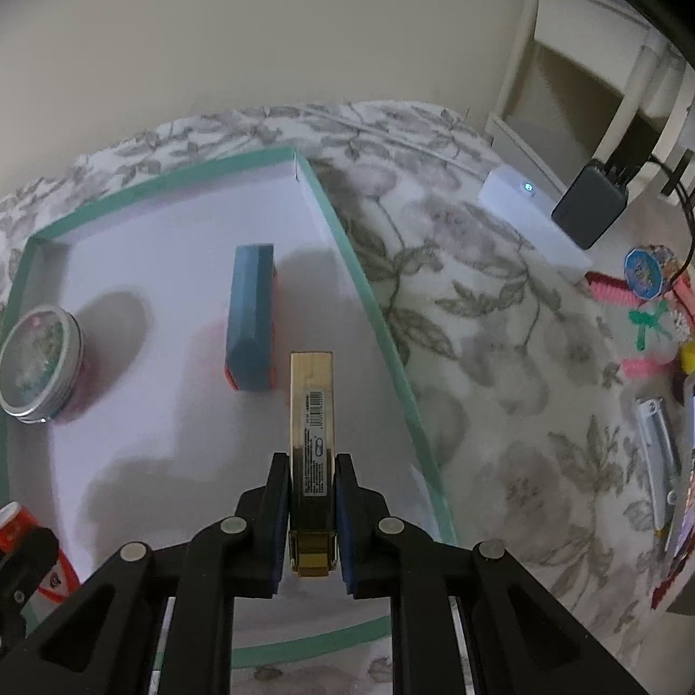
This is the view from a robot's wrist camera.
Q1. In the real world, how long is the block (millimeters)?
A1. 70 mm

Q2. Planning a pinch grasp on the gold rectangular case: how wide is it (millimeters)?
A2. 14 mm

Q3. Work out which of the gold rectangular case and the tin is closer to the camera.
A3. the gold rectangular case

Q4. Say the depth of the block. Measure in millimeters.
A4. 132 mm

